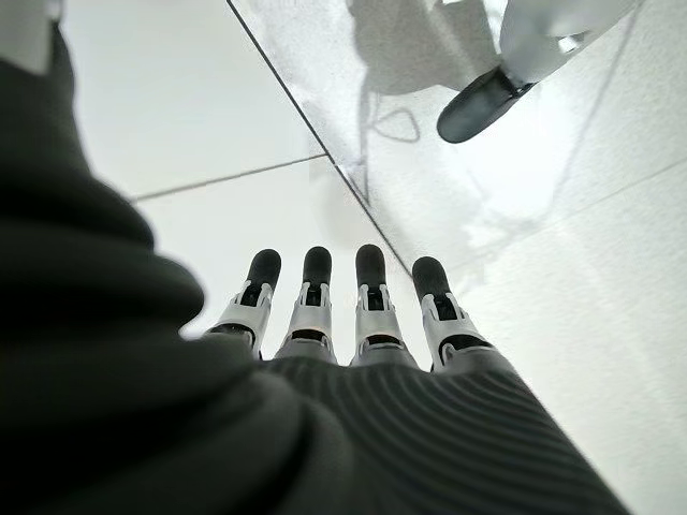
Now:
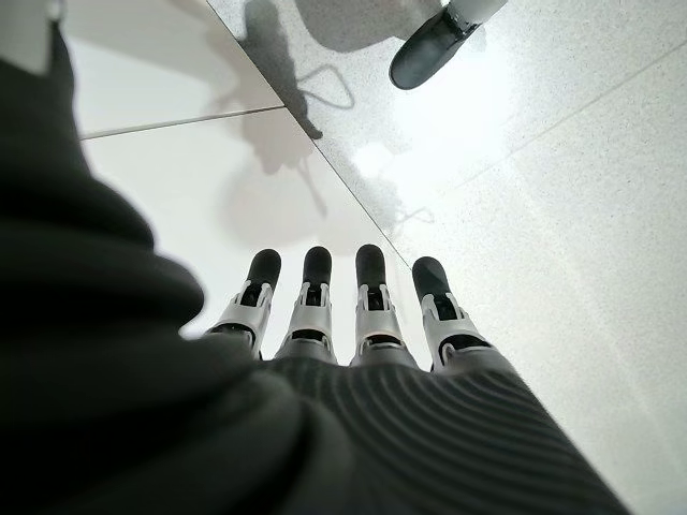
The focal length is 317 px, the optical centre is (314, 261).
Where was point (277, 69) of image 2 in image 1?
[323, 117]
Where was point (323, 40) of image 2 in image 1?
[372, 90]
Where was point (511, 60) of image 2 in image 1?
[571, 120]
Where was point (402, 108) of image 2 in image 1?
[447, 161]
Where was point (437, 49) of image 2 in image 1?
[488, 106]
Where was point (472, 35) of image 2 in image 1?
[527, 94]
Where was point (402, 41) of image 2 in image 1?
[452, 94]
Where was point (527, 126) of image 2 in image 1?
[588, 189]
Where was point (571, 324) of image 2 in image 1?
[631, 414]
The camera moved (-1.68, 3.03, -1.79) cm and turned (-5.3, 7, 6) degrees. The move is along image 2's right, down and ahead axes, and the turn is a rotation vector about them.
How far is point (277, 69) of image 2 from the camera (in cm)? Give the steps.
Same point in image 1: (323, 117)
Lens distortion: small
Corrected for the turn = (323, 117) rotated by (5.3, -7, -6) degrees = (266, 81)
Parallax in y = 81 - 69 = 12 px
Pixels from centre = 81 - 261 = -180 px
Depth = (focal length × move down - pixels from centre × move ahead) / parallax = (317 × 3.03 - (-180) × (-1.79)) / 12 = (960.51 - 322.2) / 12 = 638.31 / 12 = 53.2 cm
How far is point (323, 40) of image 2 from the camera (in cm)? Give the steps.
Same point in image 1: (372, 90)
Lens distortion: small
Corrected for the turn = (372, 90) rotated by (5.3, -7, -6) degrees = (314, 49)
Parallax in x = 314 - 323 = -9 px, too small to triangulate
Estimated depth ≈ 50.9 cm
